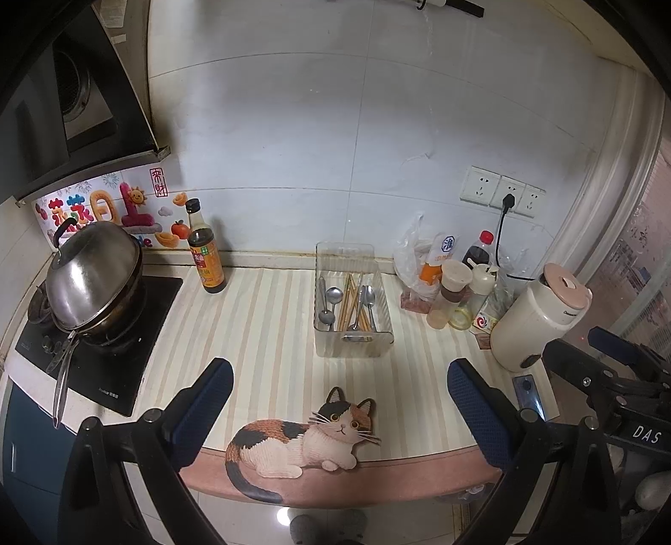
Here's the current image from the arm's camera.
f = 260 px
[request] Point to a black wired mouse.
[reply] no black wired mouse visible
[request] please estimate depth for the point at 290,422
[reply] 41.2 cm
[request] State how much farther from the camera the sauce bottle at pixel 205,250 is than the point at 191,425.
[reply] 46.1 cm
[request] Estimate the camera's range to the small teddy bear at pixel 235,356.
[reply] not in this picture
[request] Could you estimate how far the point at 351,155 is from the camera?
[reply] 50.1 cm
